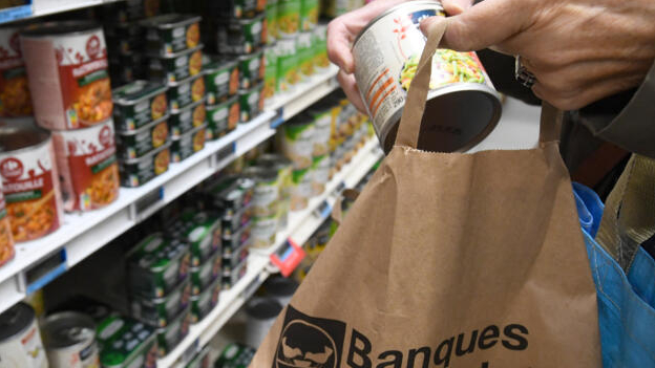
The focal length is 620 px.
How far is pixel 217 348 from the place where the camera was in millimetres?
2436

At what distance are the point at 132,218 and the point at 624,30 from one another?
1132 millimetres

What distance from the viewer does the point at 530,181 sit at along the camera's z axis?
642 mm

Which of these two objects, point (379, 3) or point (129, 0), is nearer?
point (379, 3)

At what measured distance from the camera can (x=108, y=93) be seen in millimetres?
1285

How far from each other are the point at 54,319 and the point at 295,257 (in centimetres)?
102

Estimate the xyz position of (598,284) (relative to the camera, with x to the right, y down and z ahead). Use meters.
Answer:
(0.30, 0.11, 0.69)

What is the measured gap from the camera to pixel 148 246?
1.68 metres

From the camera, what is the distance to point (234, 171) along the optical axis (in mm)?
2125

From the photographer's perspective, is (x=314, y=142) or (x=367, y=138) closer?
(x=314, y=142)

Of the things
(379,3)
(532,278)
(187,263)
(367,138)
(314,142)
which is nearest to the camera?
(532,278)

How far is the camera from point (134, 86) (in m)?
1.48

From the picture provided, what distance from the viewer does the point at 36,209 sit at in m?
1.15

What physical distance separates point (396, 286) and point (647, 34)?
317 millimetres

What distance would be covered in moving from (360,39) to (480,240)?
32 centimetres

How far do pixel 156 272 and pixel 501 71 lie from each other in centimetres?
100

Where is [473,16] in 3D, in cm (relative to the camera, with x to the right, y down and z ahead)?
(13, -15, 57)

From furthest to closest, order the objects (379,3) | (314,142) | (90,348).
(314,142) > (90,348) > (379,3)

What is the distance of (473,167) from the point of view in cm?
62

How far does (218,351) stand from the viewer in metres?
2.41

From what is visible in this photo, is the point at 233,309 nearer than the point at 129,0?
No

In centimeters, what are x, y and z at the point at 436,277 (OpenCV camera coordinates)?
(11, 10, 64)

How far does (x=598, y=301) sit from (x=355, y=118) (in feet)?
7.28
